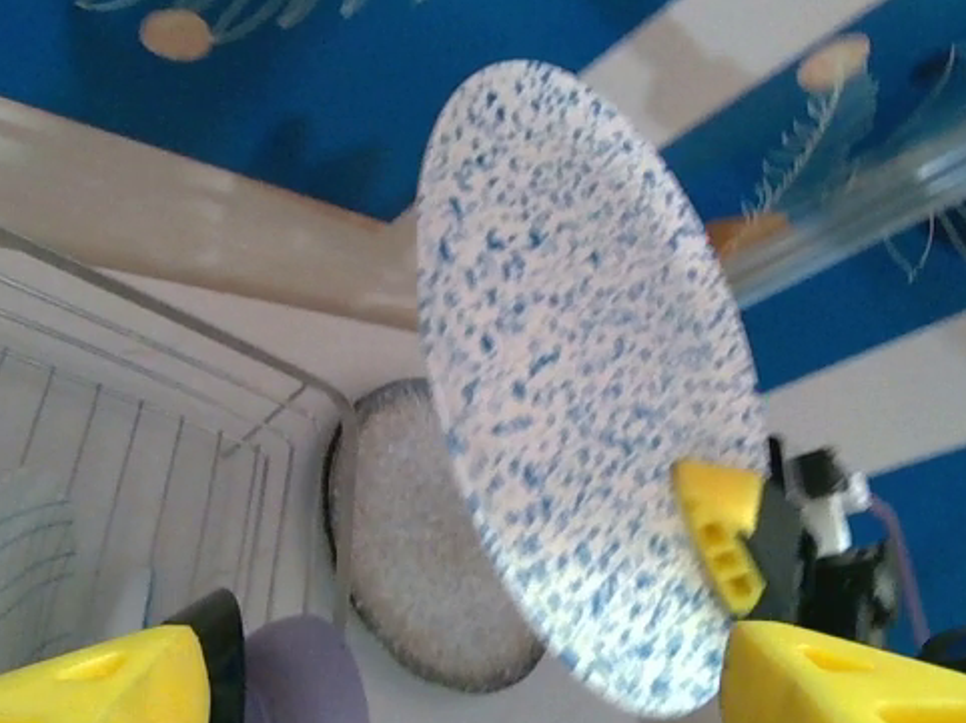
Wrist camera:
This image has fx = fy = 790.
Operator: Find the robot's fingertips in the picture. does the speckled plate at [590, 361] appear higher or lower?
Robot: In the picture, the speckled plate at [590, 361] appears higher than the robot's fingertips.
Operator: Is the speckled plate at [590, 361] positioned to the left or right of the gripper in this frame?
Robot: Looks like right.
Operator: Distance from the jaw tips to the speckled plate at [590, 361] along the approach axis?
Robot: Approx. 8.0 in.
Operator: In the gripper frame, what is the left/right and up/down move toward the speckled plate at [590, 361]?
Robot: Move 2.0 in right and 2.2 in down.
